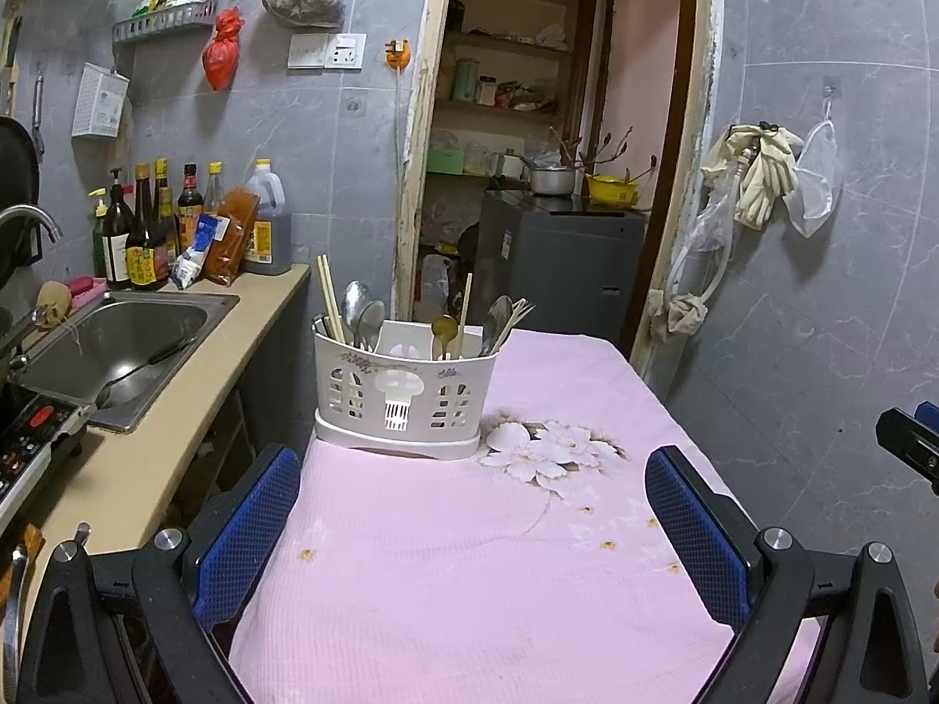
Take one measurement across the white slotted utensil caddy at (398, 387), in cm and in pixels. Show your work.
Physical size ≈ 17.7 cm
Endpoints: (316, 379), (485, 396)
Size in pixels = √((485 - 316)² + (396 - 379)²) = 170 px
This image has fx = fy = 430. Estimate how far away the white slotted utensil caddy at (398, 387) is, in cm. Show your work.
Depth = focal length · physical size / size in pixels = 430 · 17.7 / 170 = 44.8 cm
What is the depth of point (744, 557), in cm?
6.1
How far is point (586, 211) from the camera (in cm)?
141.3
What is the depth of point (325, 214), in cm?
92.1
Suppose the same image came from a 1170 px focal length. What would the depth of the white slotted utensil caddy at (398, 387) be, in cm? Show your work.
Depth = focal length · physical size / size in pixels = 1170 · 17.7 / 170 = 121.8 cm
